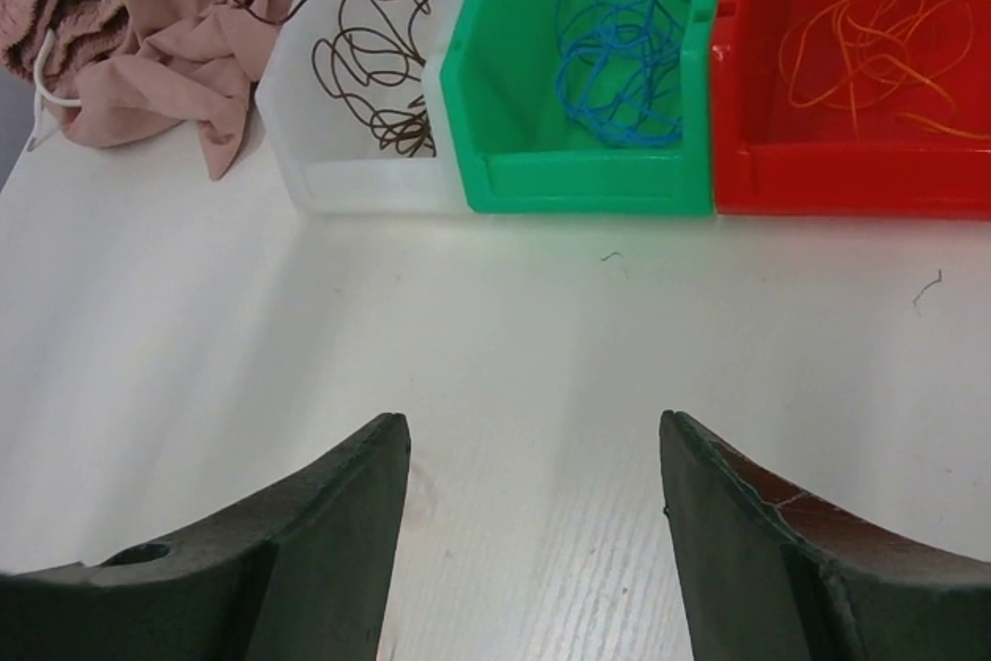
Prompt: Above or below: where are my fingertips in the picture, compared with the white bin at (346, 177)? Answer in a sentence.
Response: The fingertips appear below the white bin at (346, 177) in the picture.

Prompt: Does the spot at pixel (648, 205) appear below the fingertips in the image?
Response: No.

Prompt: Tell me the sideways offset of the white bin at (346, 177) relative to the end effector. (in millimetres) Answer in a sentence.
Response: Relative to the jaws, the side-to-side position of the white bin at (346, 177) is 102 mm left.

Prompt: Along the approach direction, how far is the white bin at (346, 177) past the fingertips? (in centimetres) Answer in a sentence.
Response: In the gripper's forward direction, the gap from the tips to the white bin at (346, 177) measures 22.4 cm.

